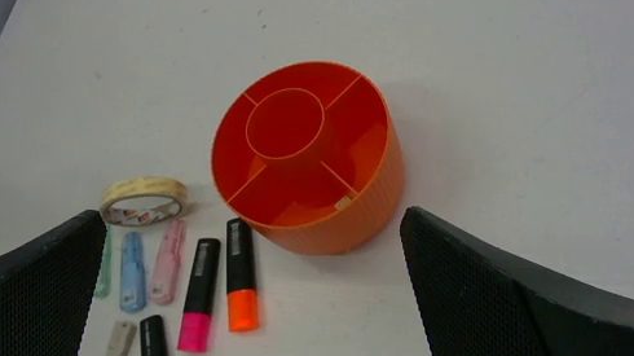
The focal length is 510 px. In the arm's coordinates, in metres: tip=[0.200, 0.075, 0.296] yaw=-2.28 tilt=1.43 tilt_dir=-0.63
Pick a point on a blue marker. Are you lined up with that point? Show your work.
Blue marker: pixel (133, 277)
Where the gripper would land if lowered vertically: (444, 348)
Gap right in the image ≈ -0.288 m
Gap up in the image ≈ 0.088 m
Image right, in the arm's axes = (cos(yaw), sin(yaw)) = (cos(-2.28), sin(-2.28)) = (-0.651, -0.759)
Image up, in the arm's axes = (-sin(yaw), cos(yaw)) = (0.759, -0.651)
Move = gap right * image right + gap up * image up = -0.288 * (-0.651, -0.759) + 0.088 * (0.759, -0.651) = (0.254, 0.161) m
Target = tip + move = (0.200, 0.075) + (0.254, 0.161) = (0.454, 0.236) m
Distance to move = sqrt(0.254^2 + 0.161^2) = 0.301 m
Lined up (within 0.02 m)? 0.301 >= 0.02, so no
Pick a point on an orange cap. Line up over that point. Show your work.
Orange cap: pixel (242, 300)
Where the gripper would land if lowered vertically: (444, 348)
Gap right in the image ≈ -0.160 m
Gap up in the image ≈ 0.050 m
Image right, in the arm's axes = (cos(yaw), sin(yaw)) = (cos(-2.28), sin(-2.28)) = (-0.651, -0.759)
Image up, in the arm's axes = (-sin(yaw), cos(yaw)) = (0.759, -0.651)
Move = gap right * image right + gap up * image up = -0.160 * (-0.651, -0.759) + 0.050 * (0.759, -0.651) = (0.142, 0.089) m
Target = tip + move = (0.200, 0.075) + (0.142, 0.089) = (0.342, 0.164) m
Distance to move = sqrt(0.142^2 + 0.089^2) = 0.168 m
Lined up before the move (within 0.02 m)? 0.168 >= 0.02, so no
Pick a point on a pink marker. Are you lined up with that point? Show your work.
Pink marker: pixel (167, 262)
Where the gripper would land if lowered vertically: (444, 348)
Gap right in the image ≈ -0.248 m
Gap up in the image ≈ 0.098 m
Image right, in the arm's axes = (cos(yaw), sin(yaw)) = (cos(-2.28), sin(-2.28)) = (-0.651, -0.759)
Image up, in the arm's axes = (-sin(yaw), cos(yaw)) = (0.759, -0.651)
Move = gap right * image right + gap up * image up = -0.248 * (-0.651, -0.759) + 0.098 * (0.759, -0.651) = (0.236, 0.124) m
Target = tip + move = (0.200, 0.075) + (0.236, 0.124) = (0.436, 0.199) m
Distance to move = sqrt(0.236^2 + 0.124^2) = 0.267 m
Lined up (within 0.02 m)? 0.267 >= 0.02, so no
